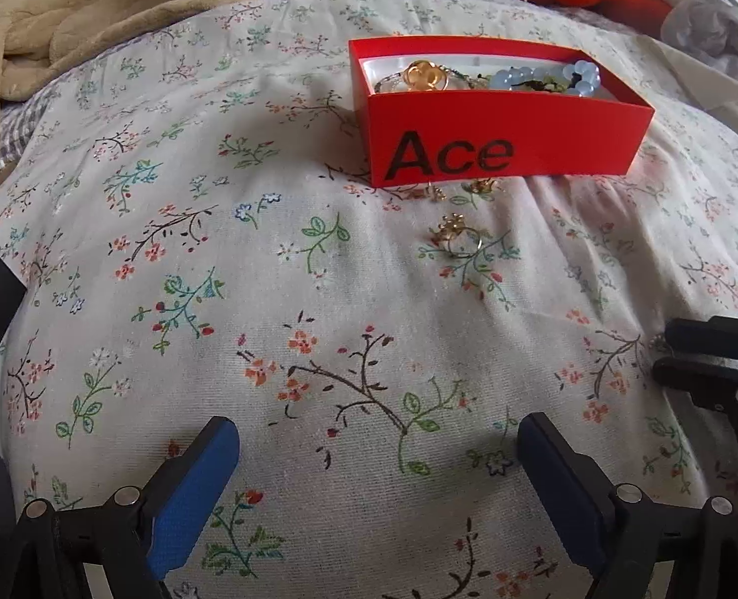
- further back: the surface at (196, 104) or the surface at (182, 535): surface at (196, 104)
- distance camera to the surface at (351, 124) (cm): 22.4
- camera depth of the surface at (145, 127) (cm): 23.6
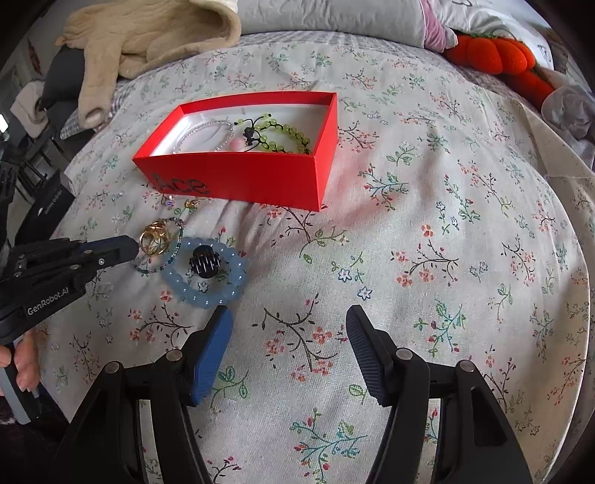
- further back: the surface at (278, 107) or the surface at (261, 440): surface at (278, 107)
- distance camera to the surface at (240, 126) (cm): 18.9
- camera depth of the surface at (332, 426) (cm): 10.3
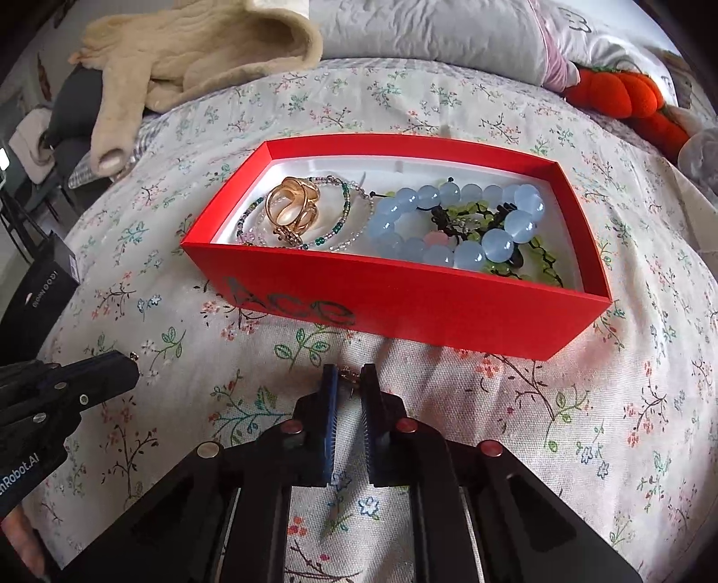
- distance camera to the surface at (435, 356) (cm): 12.4
- camera depth of the surface at (407, 259) (cm): 10.3
